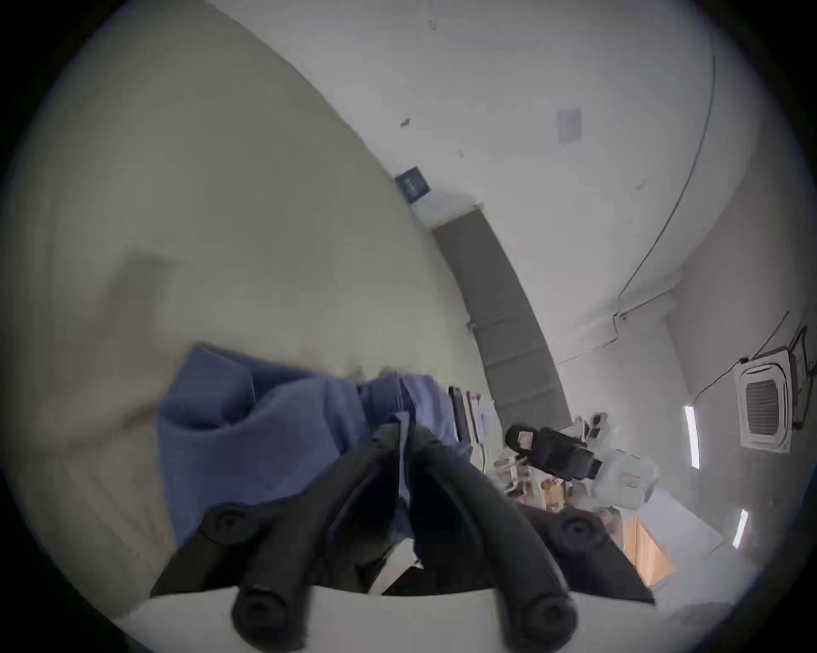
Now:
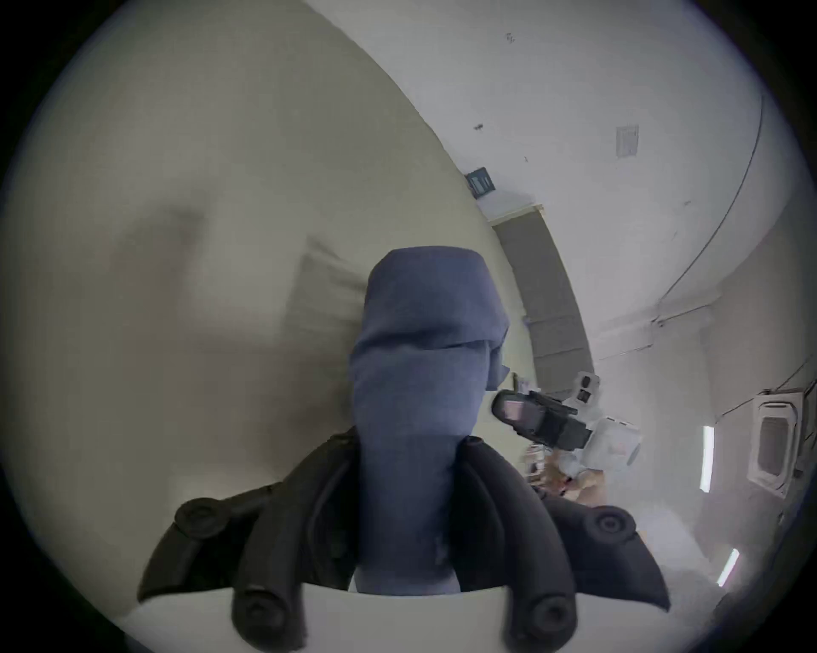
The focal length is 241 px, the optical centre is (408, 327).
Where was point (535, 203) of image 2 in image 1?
[476, 202]
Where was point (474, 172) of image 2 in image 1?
[405, 174]
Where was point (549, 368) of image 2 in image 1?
[503, 377]
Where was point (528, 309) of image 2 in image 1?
[474, 314]
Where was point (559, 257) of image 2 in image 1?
[504, 255]
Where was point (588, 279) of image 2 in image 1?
[542, 282]
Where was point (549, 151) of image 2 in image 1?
[485, 145]
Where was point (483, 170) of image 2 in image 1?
[415, 170]
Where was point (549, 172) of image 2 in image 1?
[487, 168]
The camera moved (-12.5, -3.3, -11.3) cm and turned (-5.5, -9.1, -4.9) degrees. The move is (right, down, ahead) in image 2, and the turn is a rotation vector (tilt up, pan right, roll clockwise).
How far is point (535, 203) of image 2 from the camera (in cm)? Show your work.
Same point in image 1: (476, 202)
Lens distortion: too large to triangulate
Estimated depth ≈ 118.5 cm
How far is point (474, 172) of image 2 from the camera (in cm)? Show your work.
Same point in image 1: (405, 174)
Lens distortion: too large to triangulate
Estimated depth ≈ 100.2 cm
